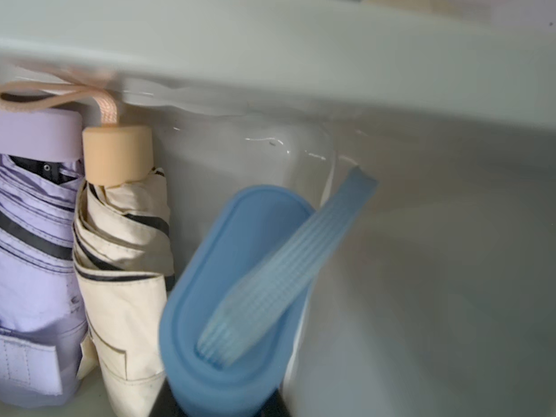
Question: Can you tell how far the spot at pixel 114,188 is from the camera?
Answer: Maybe 0.119 metres.

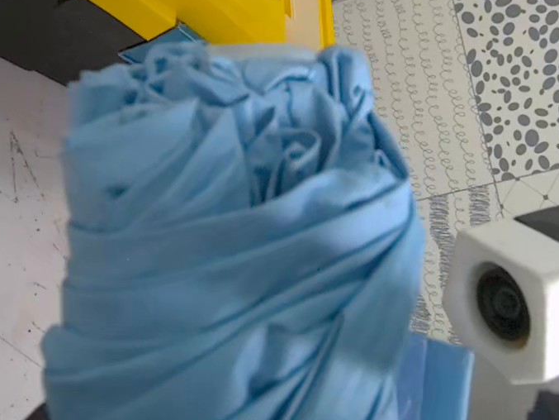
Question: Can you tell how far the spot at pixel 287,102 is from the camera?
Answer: Maybe 0.091 metres.

